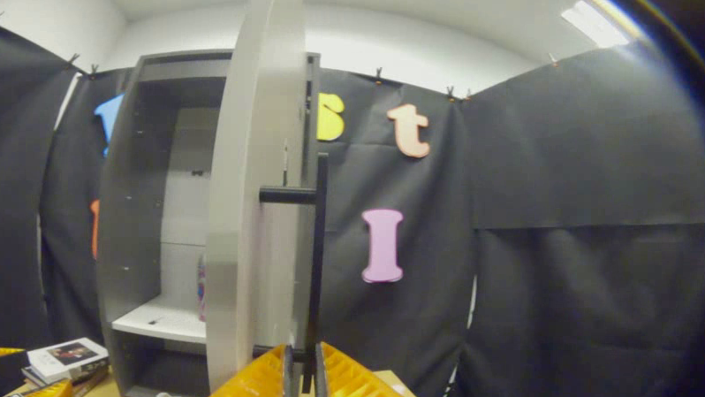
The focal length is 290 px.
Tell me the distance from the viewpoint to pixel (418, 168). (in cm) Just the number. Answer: 121.2
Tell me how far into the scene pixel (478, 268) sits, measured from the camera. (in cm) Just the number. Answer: 112.5
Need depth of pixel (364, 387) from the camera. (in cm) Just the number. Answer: 8.0
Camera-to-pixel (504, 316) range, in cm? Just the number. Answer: 93.3
